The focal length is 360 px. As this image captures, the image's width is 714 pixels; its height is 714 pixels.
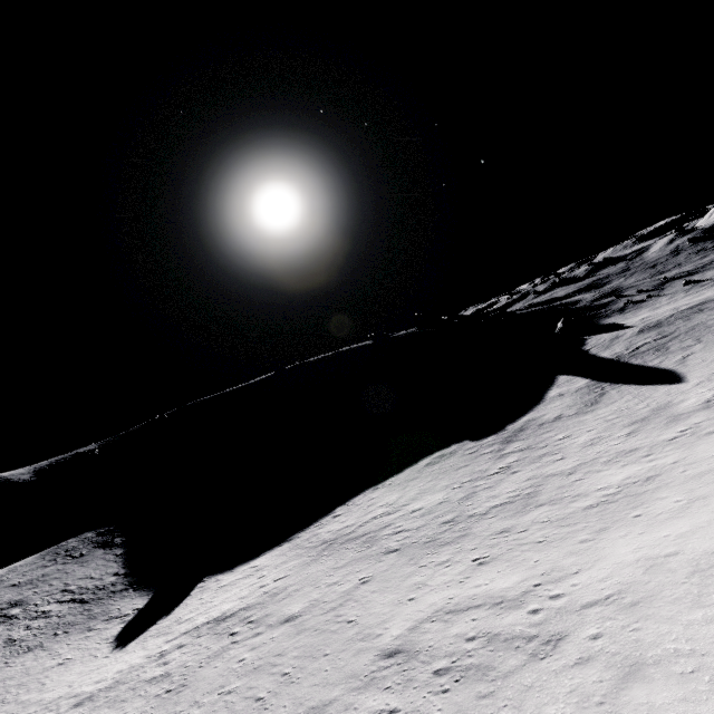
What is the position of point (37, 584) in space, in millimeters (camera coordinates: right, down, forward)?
(-36372, 25835, 40625)

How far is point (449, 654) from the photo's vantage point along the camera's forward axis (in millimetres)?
11680

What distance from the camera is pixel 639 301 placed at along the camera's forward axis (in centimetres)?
7619

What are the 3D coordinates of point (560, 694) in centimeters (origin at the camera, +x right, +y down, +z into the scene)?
(498, 825, 873)

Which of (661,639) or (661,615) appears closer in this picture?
(661,639)

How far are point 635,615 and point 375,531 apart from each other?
1824 cm

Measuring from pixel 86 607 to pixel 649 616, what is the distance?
45415mm

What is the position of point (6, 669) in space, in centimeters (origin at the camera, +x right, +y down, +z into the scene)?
(-2663, 2375, 2709)

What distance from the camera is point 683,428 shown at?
21203 mm

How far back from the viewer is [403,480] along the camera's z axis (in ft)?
117

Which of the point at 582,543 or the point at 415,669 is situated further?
the point at 582,543

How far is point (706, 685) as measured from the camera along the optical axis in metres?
7.29

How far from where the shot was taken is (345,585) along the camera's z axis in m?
19.7

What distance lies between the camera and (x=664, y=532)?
12781 mm

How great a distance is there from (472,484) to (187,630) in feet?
72.7

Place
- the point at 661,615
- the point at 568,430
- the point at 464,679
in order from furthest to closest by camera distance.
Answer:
the point at 568,430 > the point at 464,679 > the point at 661,615

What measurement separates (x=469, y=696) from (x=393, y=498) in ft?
73.8

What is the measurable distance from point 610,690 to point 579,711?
877 millimetres

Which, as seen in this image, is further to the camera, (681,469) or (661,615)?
(681,469)

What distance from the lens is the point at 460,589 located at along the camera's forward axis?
1490cm

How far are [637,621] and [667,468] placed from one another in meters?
11.2

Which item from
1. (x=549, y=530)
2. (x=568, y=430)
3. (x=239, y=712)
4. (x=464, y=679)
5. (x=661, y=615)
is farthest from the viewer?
(x=568, y=430)

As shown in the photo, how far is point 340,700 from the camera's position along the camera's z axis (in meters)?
11.7
